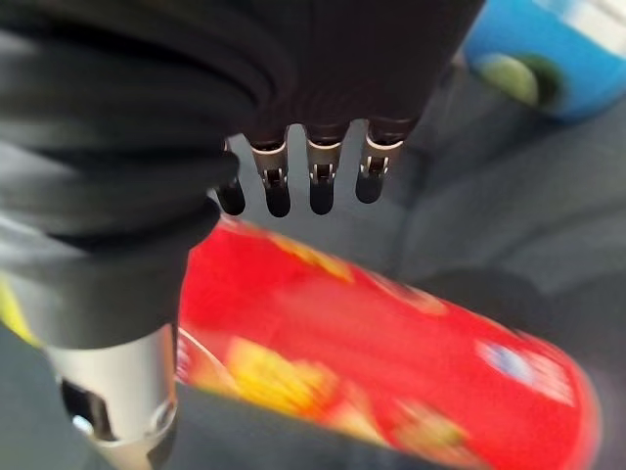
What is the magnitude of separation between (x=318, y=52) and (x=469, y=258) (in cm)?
27.7

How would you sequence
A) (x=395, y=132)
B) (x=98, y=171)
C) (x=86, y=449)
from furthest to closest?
(x=86, y=449) → (x=395, y=132) → (x=98, y=171)

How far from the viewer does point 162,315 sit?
0.065 meters

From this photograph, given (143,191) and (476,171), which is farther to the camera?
(476,171)

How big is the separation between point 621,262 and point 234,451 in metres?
0.323

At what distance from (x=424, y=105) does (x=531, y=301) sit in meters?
0.199

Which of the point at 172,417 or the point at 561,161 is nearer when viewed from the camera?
the point at 172,417

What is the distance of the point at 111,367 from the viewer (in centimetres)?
6.1

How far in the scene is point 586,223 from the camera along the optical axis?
0.203 metres

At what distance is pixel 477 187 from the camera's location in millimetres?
301

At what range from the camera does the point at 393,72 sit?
0.072m

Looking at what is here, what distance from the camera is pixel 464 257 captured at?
0.291m

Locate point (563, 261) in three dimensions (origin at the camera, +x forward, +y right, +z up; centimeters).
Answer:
(20.9, 18.2, -0.7)

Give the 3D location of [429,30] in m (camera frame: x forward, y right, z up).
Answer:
(0.062, 0.027, 0.044)

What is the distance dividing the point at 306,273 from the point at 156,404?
7.4cm

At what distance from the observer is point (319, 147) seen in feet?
0.447

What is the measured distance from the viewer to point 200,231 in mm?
65
